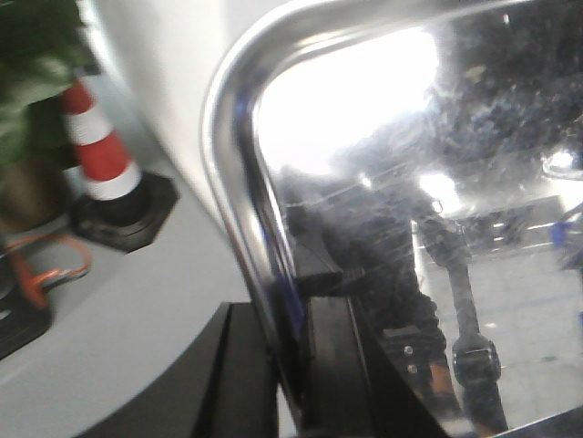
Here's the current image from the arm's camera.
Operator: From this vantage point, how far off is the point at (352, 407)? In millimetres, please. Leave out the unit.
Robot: 72
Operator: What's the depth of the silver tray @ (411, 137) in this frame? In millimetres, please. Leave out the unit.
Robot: 143
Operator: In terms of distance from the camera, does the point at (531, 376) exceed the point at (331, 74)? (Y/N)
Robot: Y
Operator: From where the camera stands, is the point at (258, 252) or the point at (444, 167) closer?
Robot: point at (258, 252)
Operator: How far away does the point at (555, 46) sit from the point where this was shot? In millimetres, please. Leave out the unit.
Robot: 139
